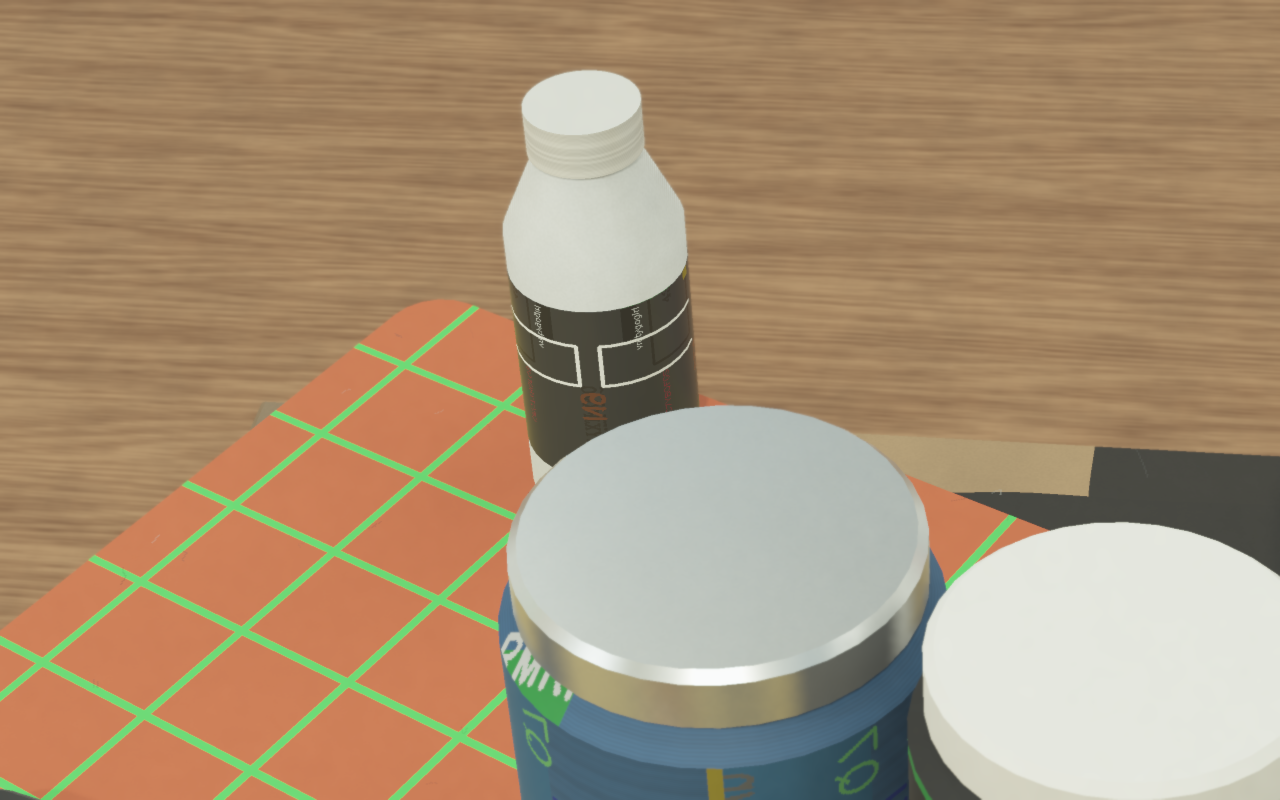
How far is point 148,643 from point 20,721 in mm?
40

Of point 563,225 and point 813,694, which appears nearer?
point 813,694

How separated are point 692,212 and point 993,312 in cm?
26.6

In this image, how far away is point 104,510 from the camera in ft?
6.675

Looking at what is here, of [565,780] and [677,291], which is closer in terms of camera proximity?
[565,780]

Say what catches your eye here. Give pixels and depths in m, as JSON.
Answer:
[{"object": "jar", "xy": [717, 614], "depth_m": 0.548}]

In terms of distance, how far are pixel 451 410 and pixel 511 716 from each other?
25.8 centimetres

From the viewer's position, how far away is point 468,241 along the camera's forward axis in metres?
2.259

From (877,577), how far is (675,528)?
4.2 centimetres

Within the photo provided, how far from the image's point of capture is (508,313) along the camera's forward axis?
2.181 m

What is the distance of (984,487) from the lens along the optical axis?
2.588 feet

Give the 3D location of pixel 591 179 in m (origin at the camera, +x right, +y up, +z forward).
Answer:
(-0.012, 0.055, 0.732)

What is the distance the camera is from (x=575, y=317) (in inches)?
29.39

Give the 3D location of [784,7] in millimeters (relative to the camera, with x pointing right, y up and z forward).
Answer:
(123, 334, 2499)

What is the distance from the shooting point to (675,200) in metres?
0.753

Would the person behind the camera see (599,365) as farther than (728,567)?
Yes

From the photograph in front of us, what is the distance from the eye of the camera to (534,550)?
56.6cm

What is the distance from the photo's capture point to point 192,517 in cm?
80.3
